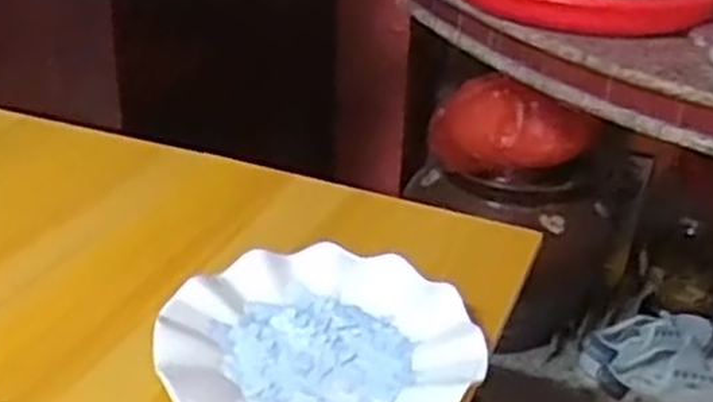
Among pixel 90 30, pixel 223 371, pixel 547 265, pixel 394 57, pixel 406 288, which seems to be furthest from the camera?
pixel 394 57

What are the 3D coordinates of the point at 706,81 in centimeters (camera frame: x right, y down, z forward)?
(34.1, -11.6, 86.1)

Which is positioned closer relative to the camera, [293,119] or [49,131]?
[49,131]

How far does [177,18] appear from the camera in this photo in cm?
127.7

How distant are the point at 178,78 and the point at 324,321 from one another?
0.841 meters

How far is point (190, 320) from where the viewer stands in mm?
557

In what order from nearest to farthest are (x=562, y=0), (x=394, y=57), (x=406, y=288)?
1. (x=406, y=288)
2. (x=562, y=0)
3. (x=394, y=57)

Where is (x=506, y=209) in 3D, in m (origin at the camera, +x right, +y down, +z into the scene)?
(0.200, 0.012, 1.196)

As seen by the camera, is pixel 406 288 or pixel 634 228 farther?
pixel 634 228

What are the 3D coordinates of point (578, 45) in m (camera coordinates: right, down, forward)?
(0.246, -0.172, 0.985)

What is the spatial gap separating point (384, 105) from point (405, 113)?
0.110 feet

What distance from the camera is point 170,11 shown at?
4.159 ft

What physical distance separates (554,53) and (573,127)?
179mm

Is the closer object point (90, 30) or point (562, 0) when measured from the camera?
point (90, 30)

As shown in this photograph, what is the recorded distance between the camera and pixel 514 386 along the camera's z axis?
1.224m

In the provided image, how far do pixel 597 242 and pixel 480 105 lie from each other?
0.274 meters

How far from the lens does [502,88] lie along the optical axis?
46.11 inches

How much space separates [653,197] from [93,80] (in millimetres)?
915

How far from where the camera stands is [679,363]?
1.205 metres

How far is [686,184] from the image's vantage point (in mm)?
1319

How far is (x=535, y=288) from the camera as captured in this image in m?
1.236

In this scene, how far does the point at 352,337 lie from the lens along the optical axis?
1.837ft

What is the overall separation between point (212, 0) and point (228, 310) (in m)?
0.791
